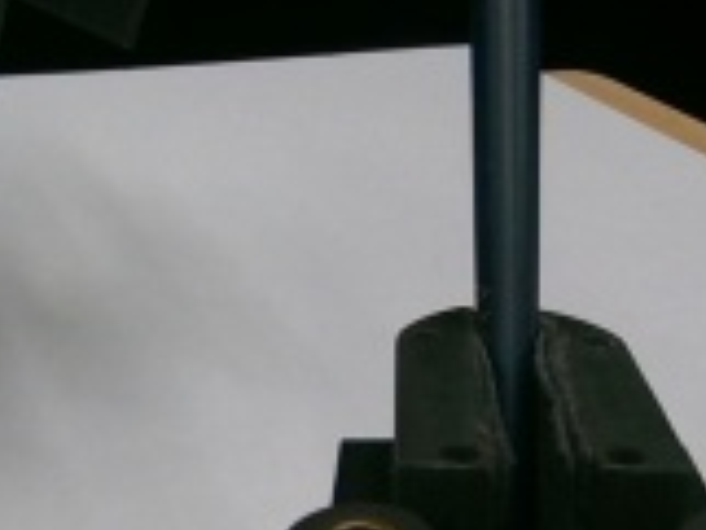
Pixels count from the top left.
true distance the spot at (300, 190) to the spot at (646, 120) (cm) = 29
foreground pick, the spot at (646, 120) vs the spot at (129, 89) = spot at (129, 89)
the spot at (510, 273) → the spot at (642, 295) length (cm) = 29
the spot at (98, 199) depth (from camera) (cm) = 39
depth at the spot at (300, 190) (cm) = 42
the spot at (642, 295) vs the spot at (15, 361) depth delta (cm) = 7
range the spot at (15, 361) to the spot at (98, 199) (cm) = 11
